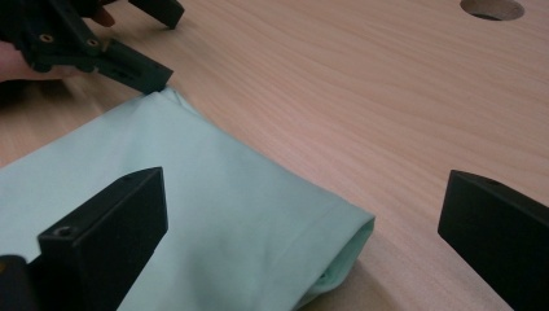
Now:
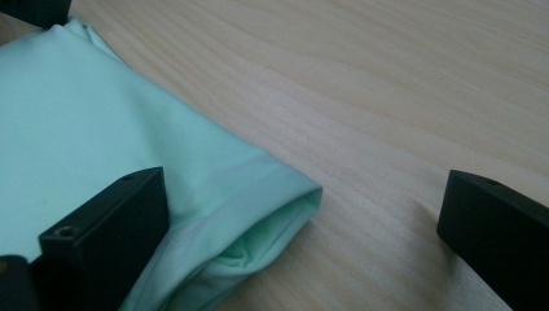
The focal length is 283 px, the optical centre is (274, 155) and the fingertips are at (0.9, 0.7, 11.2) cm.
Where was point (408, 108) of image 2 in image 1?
[447, 115]
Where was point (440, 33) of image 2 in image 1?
[465, 68]
